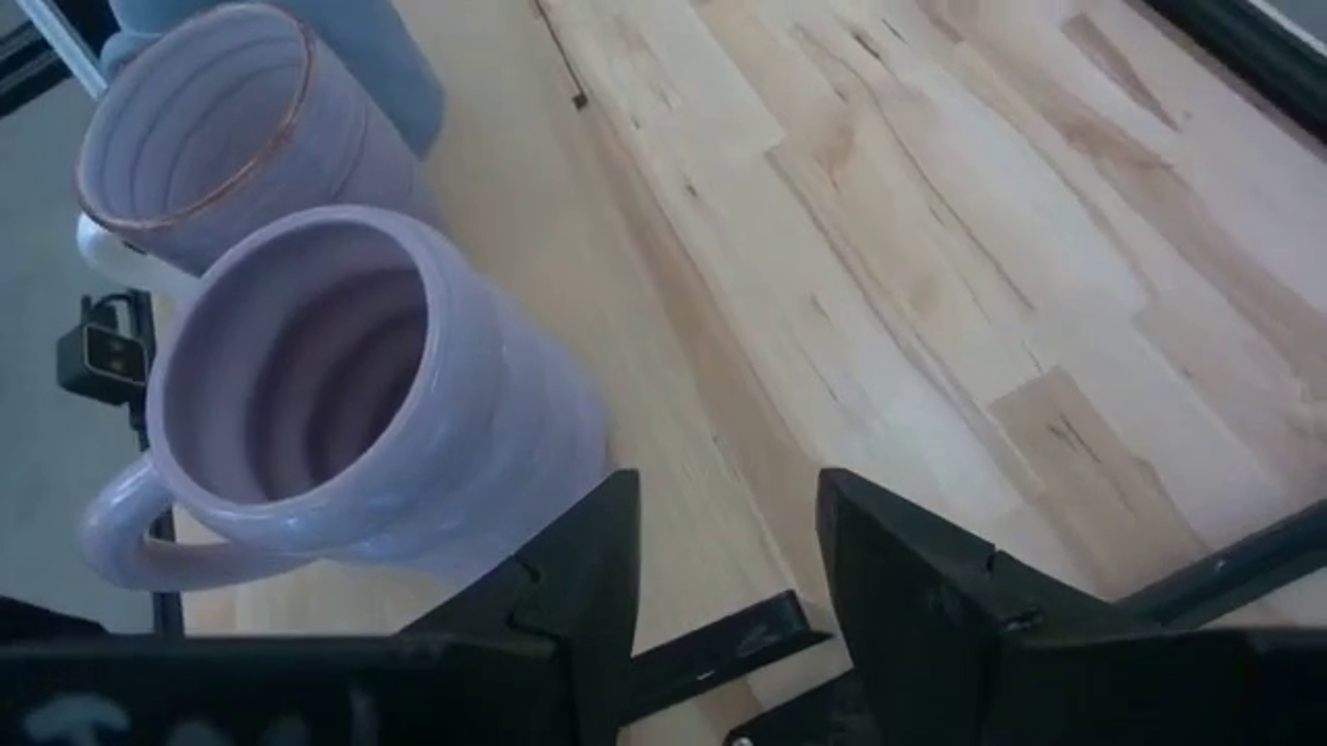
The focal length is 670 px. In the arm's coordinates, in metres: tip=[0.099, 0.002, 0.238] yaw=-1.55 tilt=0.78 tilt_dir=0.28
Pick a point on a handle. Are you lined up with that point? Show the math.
Handle: at (131, 268)
Spot straight below the gripper: (807, 599)
Offset right in the image ≈ -0.214 m
Offset up in the image ≈ 0.097 m
Image right, in the arm's axes = (cos(yaw), sin(yaw)) = (cos(-1.55), sin(-1.55)) = (0.021, -1.000)
Image up, in the arm's axes = (-sin(yaw), cos(yaw)) = (1.000, 0.021)
Move = offset right * image right + offset up * image up = -0.214 * (0.021, -1.000) + 0.097 * (1.000, 0.021) = (0.093, 0.216) m
New position = tip + move = (0.099, 0.002) + (0.093, 0.216) = (0.192, 0.218) m
Length of the move = sqrt(0.093^2 + 0.216^2) = 0.235 m
Lined up (within 0.02 m)? 0.235 >= 0.02, so no
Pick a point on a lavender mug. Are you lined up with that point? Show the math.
Lavender mug: at (241, 135)
Spot straight below the gripper: (807, 599)
Offset right in the image ≈ -0.176 m
Offset up in the image ≈ 0.144 m
Image right, in the arm's axes = (cos(yaw), sin(yaw)) = (cos(-1.55), sin(-1.55)) = (0.021, -1.000)
Image up, in the arm's axes = (-sin(yaw), cos(yaw)) = (1.000, 0.021)
Move = offset right * image right + offset up * image up = -0.176 * (0.021, -1.000) + 0.144 * (1.000, 0.021) = (0.140, 0.179) m
New position = tip + move = (0.099, 0.002) + (0.140, 0.179) = (0.239, 0.181) m
Length of the move = sqrt(0.140^2 + 0.179^2) = 0.227 m
Lined up (within 0.02 m)? 0.227 >= 0.02, so no
